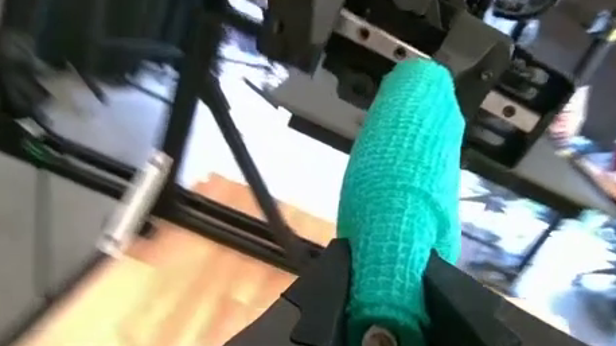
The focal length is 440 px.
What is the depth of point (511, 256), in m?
2.700
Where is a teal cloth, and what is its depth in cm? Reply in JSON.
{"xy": [400, 224], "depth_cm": 9.4}
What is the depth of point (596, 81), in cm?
305.9
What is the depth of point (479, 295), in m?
0.075
